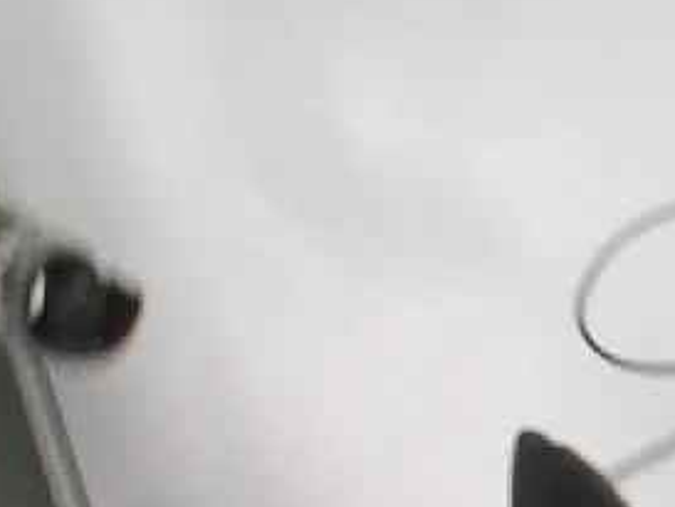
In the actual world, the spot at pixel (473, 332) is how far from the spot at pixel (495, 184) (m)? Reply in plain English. The direct distance between the spot at pixel (473, 332) and the spot at pixel (495, 184) works out to 0.047 metres.
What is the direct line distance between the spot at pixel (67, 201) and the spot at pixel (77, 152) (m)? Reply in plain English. Between the spot at pixel (67, 201) and the spot at pixel (77, 152), the distance is 0.022 metres.
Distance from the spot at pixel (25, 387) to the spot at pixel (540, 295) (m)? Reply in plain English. Straight-line distance, the spot at pixel (540, 295) to the spot at pixel (25, 387): 0.244 metres.
